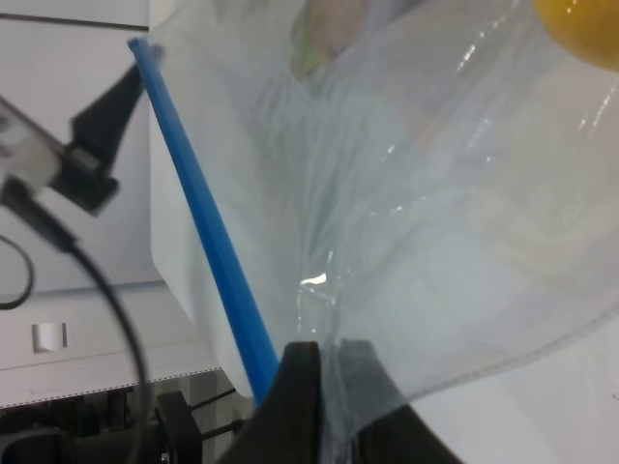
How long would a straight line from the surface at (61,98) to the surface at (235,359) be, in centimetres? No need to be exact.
They're about 45 centimetres apart.
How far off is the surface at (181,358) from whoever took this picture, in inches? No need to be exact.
Estimated at 60 inches.
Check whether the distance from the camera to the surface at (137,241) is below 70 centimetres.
Nope.
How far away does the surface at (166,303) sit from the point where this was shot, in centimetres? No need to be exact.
142 centimetres, roughly.
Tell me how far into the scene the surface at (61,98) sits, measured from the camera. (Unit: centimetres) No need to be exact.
The surface at (61,98) sits about 79 centimetres away.
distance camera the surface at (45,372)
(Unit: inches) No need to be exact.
56 inches or so.
